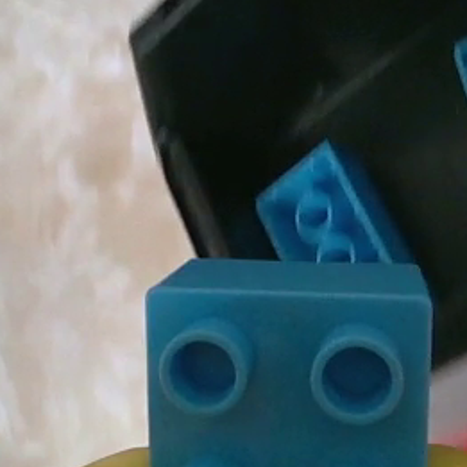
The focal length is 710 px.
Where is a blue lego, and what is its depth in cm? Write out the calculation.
Location: (324, 213)
Endpoints: (276, 251), (378, 195)
Size in pixels = √((378 − 276)² + (251 − 195)²) = 116 px
True size ≈ 3.6 cm
Depth = focal length × true size / size in pixels = 710 × 3.6 / 116 = 22.0 cm
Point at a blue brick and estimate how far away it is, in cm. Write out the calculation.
Location: (288, 367)
Endpoints: (151, 451), (426, 451)
Size in pixels = 426 − 151 = 275 px
True size ≈ 2.9 cm
Depth = focal length × true size / size in pixels = 710 × 2.9 / 275 = 7.5 cm
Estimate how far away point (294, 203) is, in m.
0.225
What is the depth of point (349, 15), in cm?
20.5
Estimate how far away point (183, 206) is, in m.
0.221
